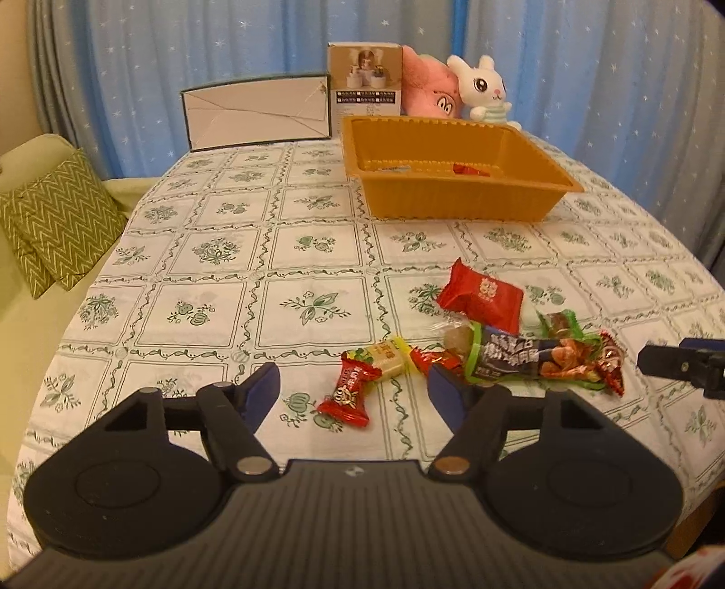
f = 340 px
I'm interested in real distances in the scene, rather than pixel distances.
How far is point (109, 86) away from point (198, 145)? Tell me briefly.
Around 78.7 cm.
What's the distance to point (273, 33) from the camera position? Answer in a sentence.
I'd say 72.5 cm.
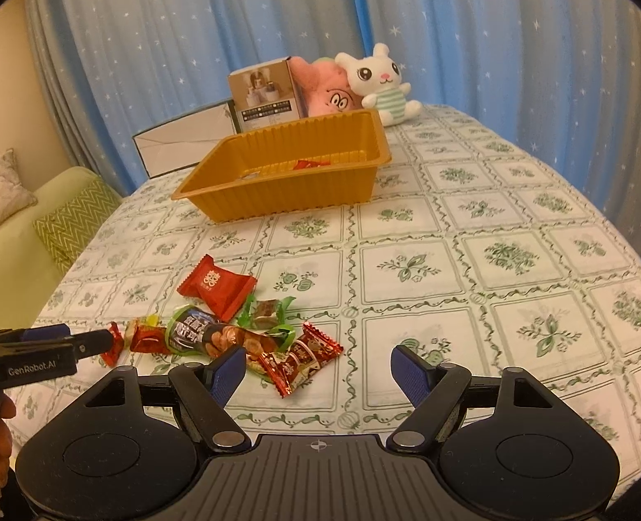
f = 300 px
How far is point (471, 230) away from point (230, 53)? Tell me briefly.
Around 97.1 cm.
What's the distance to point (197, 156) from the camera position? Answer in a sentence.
I'd say 65.6 cm.
